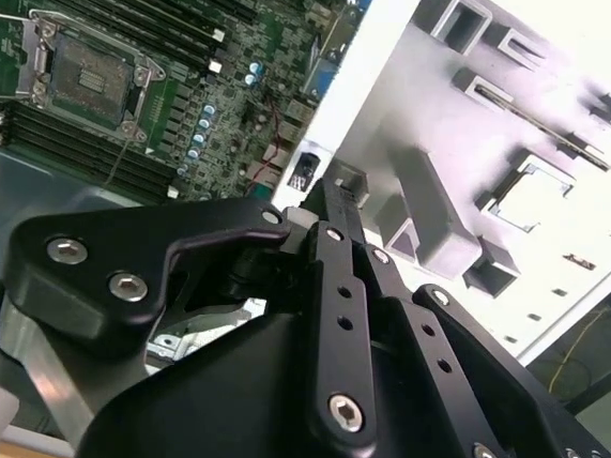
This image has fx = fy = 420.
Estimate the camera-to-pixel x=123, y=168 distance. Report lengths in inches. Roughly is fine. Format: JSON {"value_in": 14}
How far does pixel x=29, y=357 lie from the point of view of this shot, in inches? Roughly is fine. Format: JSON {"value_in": 3}
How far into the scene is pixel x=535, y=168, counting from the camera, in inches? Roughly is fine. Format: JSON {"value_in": 14}
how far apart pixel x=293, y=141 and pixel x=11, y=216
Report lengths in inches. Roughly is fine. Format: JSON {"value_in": 9}
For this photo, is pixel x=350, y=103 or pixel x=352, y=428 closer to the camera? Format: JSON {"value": "pixel x=352, y=428"}
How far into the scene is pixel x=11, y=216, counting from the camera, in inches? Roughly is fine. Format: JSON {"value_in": 12}
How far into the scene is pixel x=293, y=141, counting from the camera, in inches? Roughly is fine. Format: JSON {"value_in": 13}
